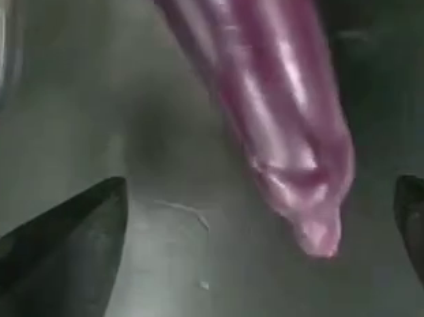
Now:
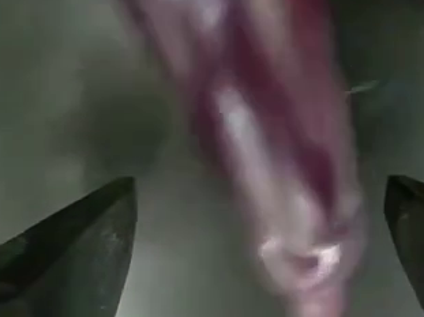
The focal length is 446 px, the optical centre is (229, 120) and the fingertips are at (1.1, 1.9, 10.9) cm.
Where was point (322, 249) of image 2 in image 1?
[316, 173]
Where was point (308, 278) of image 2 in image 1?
[308, 199]
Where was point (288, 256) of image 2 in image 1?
[289, 175]
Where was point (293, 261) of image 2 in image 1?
[293, 180]
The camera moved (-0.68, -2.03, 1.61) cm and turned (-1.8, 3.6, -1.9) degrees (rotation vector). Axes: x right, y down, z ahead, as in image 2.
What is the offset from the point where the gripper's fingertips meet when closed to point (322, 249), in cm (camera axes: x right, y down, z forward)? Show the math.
Match in image 1: (316, 173)
Lens distortion: small
Corrected for the turn = (316, 173) rotated by (1.8, -3.6, 1.9) degrees = (285, 161)
Disparity in y = 161 - 249 = -88 px
Pixels from centre = 161 - 120 = 41 px
Depth = (focal length * move down - pixels from centre * move ahead) / disparity = (446 * (-2.03) - 41 * 1.61) / (-88) = (-905.38 - 66.01) / (-88) = -971.39 / (-88) = 11.0 cm
Right of the camera = (x - centre x) * depth / focal length = (322 - 229) * 11.0 / 446 = 2.3 cm
Down from the camera = (y - centre y) * depth / focal length = (249 - 120) * 11.0 / 446 = 3.2 cm
Offset = (right, down, depth) - fingertips = (2.3, 3.2, 11.0) - (1.1, 1.9, 10.9) = (1.2, 1.3, 0.1) cm
Would the fingertips close on that exact spot? maybe
